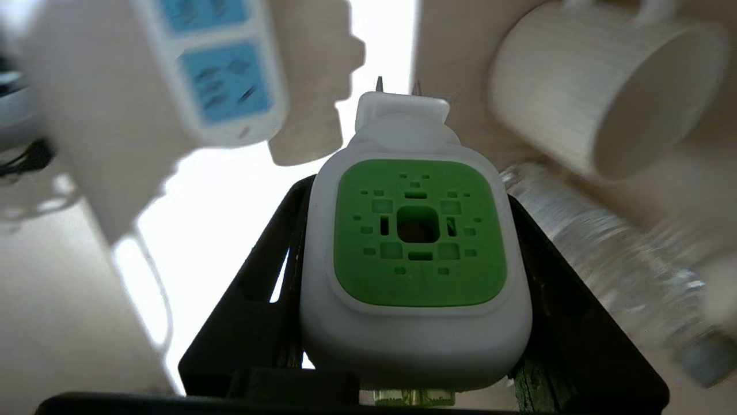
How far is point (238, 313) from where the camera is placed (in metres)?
0.073

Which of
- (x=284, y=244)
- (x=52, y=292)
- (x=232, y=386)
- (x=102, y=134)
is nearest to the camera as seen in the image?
(x=232, y=386)

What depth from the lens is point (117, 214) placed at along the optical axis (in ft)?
0.767

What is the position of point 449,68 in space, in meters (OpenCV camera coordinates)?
(0.052, -0.094, 0.246)

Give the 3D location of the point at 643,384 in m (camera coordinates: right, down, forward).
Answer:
(0.047, 0.030, 0.063)

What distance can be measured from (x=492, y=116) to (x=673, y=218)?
0.441ft

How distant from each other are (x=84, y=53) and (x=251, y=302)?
0.600 feet

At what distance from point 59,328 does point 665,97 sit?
1533 mm

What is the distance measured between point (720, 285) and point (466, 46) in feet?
0.619

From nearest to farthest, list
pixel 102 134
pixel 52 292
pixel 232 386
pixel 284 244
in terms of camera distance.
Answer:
pixel 232 386, pixel 284 244, pixel 102 134, pixel 52 292

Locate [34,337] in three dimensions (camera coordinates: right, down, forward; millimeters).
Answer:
(-1036, 389, 1135)

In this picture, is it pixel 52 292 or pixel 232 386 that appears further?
pixel 52 292

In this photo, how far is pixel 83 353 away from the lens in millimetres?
1225

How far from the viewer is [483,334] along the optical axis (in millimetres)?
74

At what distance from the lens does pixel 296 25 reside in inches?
7.91

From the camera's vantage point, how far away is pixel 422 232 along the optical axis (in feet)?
0.294

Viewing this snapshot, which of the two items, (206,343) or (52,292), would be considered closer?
(206,343)

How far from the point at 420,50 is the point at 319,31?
0.213 ft

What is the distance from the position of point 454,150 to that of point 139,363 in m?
1.604

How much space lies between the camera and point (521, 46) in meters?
0.229

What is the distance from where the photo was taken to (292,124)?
0.230m

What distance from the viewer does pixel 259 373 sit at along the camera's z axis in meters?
0.061

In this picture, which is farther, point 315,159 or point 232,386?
point 315,159
